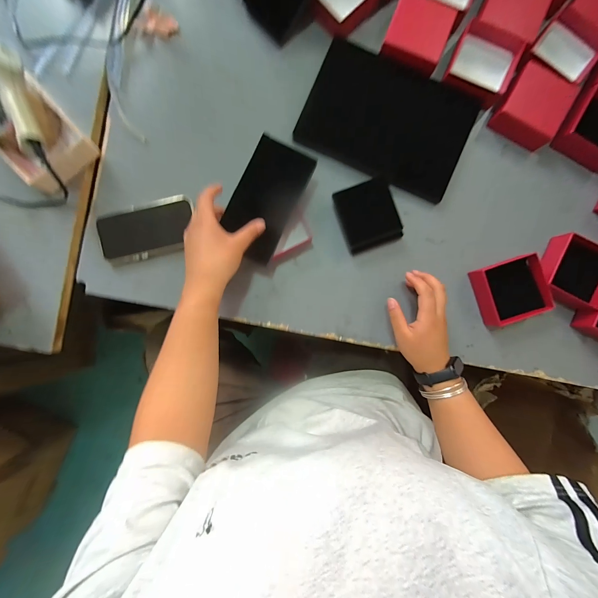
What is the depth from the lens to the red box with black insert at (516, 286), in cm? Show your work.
Edge pixels: (476, 302), (545, 279)
Physical size across the view ≈ 11.0 cm
Apparent size = √((545 - 476)² + (302 - 279)²) = 73 px
Focal length ≈ 260 px
Distance from the camera = focal length × physical size / apparent size = 260 × 11.0 / 73 = 39.2 cm
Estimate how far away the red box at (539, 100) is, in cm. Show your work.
Edge pixels: (555, 72), (512, 142)
Physical size across the view ≈ 12.1 cm
Apparent size = √((555 - 512)² + (142 - 72)²) = 82 px
Distance from the camera = focal length × physical size / apparent size = 260 × 12.1 / 82 = 38.4 cm
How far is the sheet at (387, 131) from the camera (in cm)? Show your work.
Edge pixels: (311, 87), (461, 153)
Physical size across the view ≈ 25.1 cm
Apparent size = √((461 - 311)² + (153 - 87)²) = 164 px
Distance from the camera = focal length × physical size / apparent size = 260 × 25.1 / 164 = 39.8 cm
